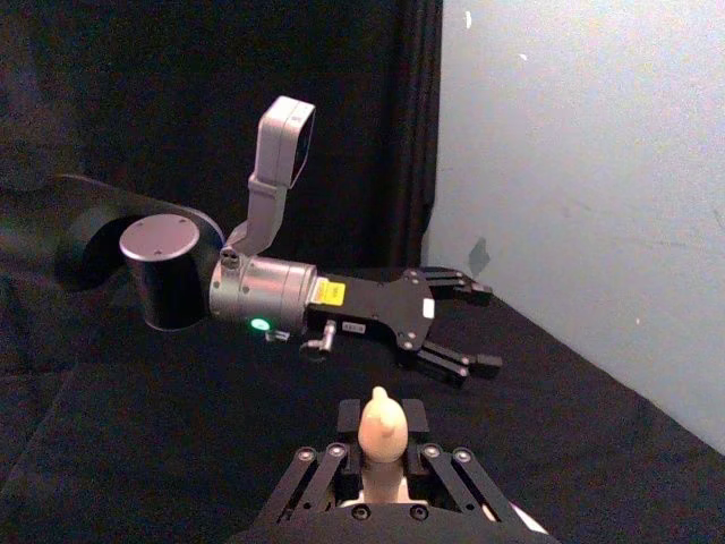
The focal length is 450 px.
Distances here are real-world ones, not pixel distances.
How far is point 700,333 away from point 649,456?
0.426 ft

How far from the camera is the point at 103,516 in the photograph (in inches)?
12.34

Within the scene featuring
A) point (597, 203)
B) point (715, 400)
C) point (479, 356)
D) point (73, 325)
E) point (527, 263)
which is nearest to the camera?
point (479, 356)

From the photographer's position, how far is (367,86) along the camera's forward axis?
2.989 ft

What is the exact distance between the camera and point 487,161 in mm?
767

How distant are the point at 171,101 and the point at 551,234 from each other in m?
0.689

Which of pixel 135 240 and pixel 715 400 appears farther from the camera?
pixel 715 400

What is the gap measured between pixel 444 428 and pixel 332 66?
0.728 m

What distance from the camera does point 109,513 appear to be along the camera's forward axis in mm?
316

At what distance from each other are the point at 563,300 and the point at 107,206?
551 millimetres

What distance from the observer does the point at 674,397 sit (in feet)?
1.491

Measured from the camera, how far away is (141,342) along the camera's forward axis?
548 millimetres

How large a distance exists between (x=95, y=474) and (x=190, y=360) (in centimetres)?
18.2

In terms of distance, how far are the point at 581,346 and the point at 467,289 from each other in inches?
11.41

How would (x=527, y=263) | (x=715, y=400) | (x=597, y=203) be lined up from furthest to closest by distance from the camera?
(x=527, y=263), (x=597, y=203), (x=715, y=400)

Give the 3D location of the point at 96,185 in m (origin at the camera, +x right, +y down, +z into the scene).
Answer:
(-0.228, -0.076, 0.384)

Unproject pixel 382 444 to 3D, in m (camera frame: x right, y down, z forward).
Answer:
(0.007, 0.053, 0.136)

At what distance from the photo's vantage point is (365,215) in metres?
1.001

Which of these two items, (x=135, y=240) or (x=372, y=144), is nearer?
(x=135, y=240)

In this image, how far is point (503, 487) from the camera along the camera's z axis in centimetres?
36.4

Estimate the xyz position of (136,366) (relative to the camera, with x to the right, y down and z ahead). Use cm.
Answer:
(-24.9, 10.5, 49.5)

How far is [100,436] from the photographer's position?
0.385m

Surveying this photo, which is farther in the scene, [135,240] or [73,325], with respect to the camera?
[73,325]
